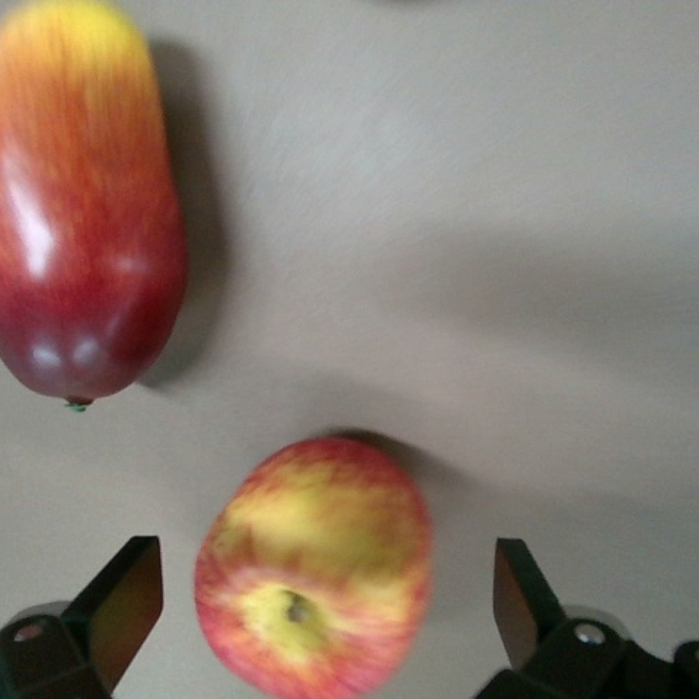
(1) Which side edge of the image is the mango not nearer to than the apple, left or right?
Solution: Right
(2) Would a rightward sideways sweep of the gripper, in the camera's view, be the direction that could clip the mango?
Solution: No
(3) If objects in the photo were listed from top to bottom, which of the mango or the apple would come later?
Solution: The apple
